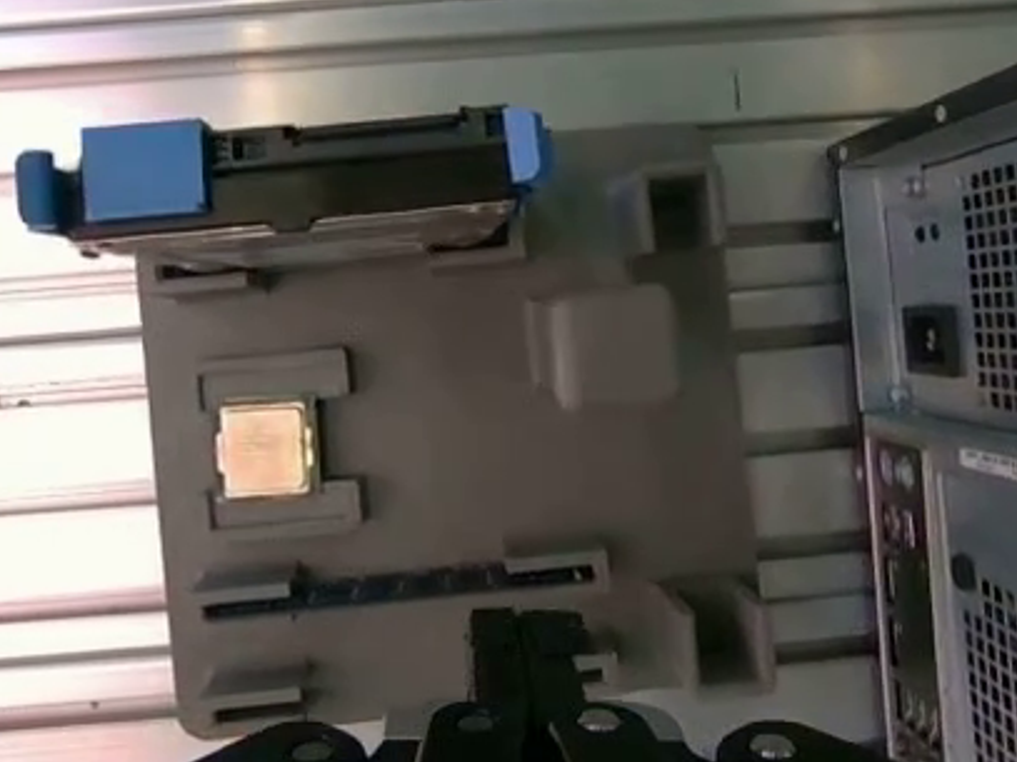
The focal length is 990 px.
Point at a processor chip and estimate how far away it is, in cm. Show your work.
Pixel: (266, 438)
Endpoints: (217, 452), (312, 447)
Size in pixels = √((312 − 217)² + (452 − 447)²) = 95 px
True size ≈ 3.4 cm
Distance from the camera = focal length × true size / size in pixels = 990 × 3.4 / 95 = 35.4 cm
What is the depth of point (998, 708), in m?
0.287
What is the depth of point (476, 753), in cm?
10.6
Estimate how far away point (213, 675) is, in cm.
35.5
